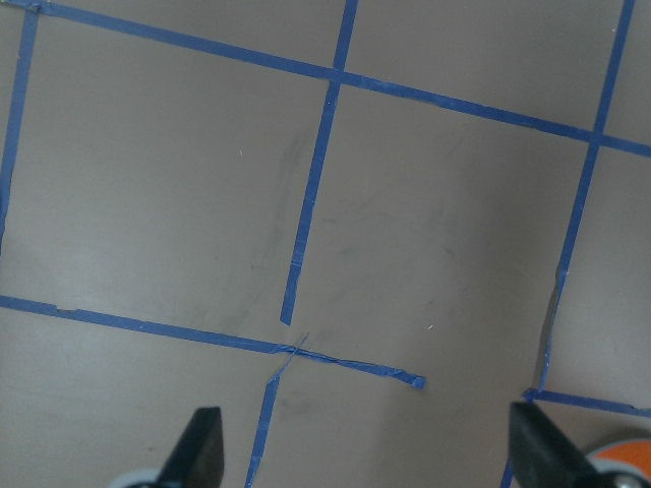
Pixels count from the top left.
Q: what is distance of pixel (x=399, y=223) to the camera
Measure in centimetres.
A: 40.6 cm
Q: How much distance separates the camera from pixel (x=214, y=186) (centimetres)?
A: 38.9 cm
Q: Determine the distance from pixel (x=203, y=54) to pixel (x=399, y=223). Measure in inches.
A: 8.3 in
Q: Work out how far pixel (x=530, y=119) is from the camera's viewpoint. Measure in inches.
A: 15.9 in
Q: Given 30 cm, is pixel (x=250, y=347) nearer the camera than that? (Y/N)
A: N
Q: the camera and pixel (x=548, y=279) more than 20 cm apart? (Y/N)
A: Y
